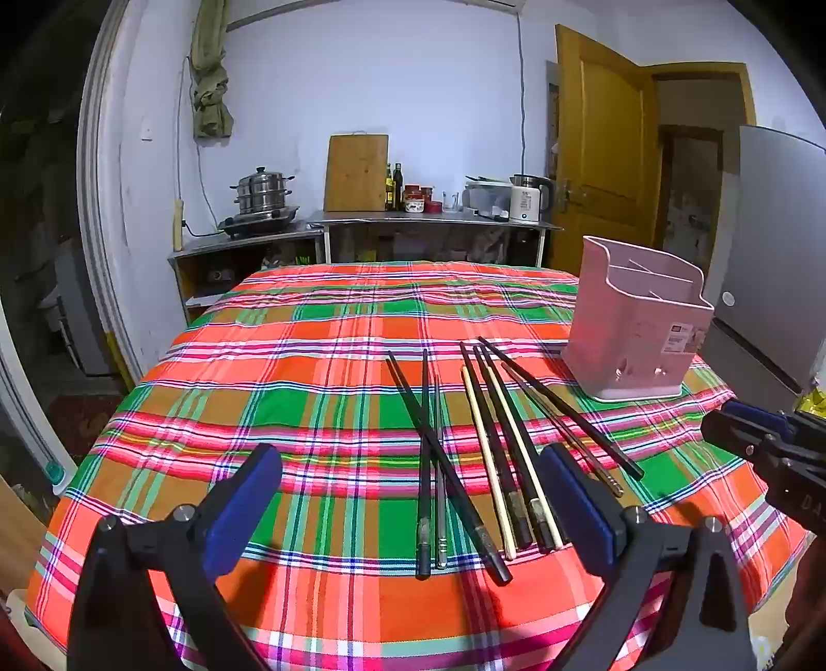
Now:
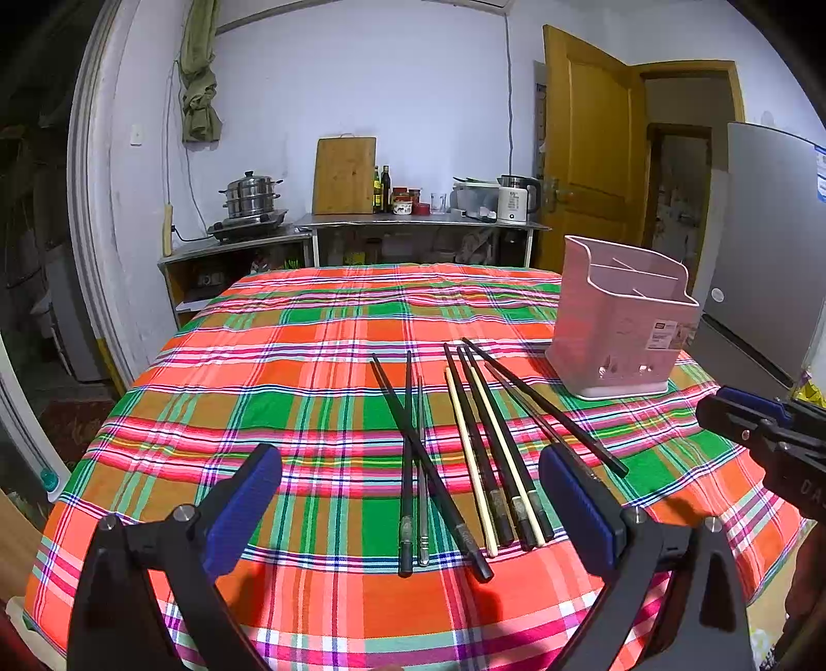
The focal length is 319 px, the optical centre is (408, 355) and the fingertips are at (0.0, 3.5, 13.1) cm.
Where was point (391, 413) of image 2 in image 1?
[408, 412]
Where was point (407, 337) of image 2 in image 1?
[423, 335]
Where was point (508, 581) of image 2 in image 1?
[526, 584]
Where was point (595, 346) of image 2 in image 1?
[612, 347]
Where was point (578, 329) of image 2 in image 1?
[595, 330]
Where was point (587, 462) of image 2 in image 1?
[603, 464]
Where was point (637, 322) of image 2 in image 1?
[654, 325]
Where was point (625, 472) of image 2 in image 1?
[641, 475]
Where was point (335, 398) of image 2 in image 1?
[350, 396]
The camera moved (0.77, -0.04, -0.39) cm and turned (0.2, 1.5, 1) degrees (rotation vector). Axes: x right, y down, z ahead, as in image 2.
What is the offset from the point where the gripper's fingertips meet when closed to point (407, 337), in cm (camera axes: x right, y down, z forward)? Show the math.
Match in image 1: (423, 335)
Lens distortion: small
Corrected for the turn = (423, 335) rotated by (-0.2, -1.5, -1) degrees = (414, 336)
Disparity in x = 414 − 407 = 7 px, too small to triangulate
Depth ≈ 36.7 cm
Right of the camera = (x − centre x) × depth / focal length = (407 − 408) × 36.7 / 319 = -0.1 cm
Down from the camera = (y − centre y) × depth / focal length = (337 − 355) × 36.7 / 319 = -2.1 cm
From the fingertips = (right, down, depth) − fingertips = (-0.1, -2.1, 36.7) − (0.0, 3.5, 13.1) = (-0.1, -5.6, 23.6) cm
Between the fingers? no
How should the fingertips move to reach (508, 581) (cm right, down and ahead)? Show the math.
Match in image 1: (526, 584)
Lens distortion: too large to triangulate
Depth ≈ 13.7 cm
Right of the camera ≈ 5.6 cm
Down from the camera ≈ 12.5 cm
From the fingertips = (right, down, depth) − fingertips = (5.6, 12.5, 13.7) − (0.0, 3.5, 13.1) = (5.6, 9.0, 0.6) cm
Between the fingers? no
